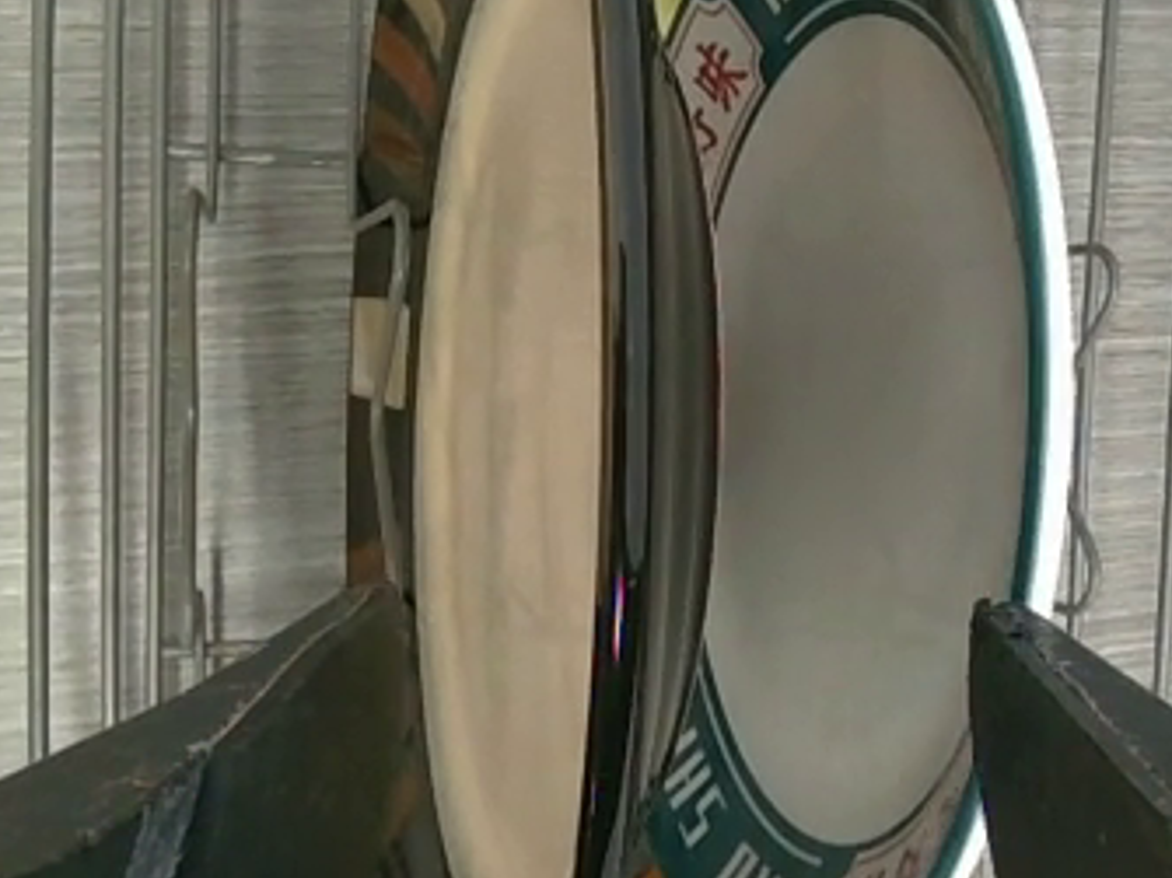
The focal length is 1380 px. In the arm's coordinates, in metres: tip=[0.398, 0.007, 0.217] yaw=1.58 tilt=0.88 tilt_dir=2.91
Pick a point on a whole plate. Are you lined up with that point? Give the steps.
Whole plate: at (855, 71)
Where the gripper would land if it went straight down: (470, 513)
Error right in the image ≈ 0.041 m
Error up in the image ≈ 0.077 m
Image right, in the arm's axes = (cos(yaw), sin(yaw)) = (cos(1.58), sin(1.58)) = (-0.009, 1.000)
Image up, in the arm's axes = (-sin(yaw), cos(yaw)) = (-1.000, -0.009)
Move = error right × image right + error up × image up = 0.041 × (-0.009, 1.000) + 0.077 × (-1.000, -0.009) = (-0.077, 0.040) m
Target = tip + move = (0.398, 0.007) + (-0.077, 0.040) = (0.321, 0.047) m
Distance to move = √((-0.077)² + 0.040²) = 0.087 m
Lined up (within 0.02 m)? 0.087 ≥ 0.02, so no
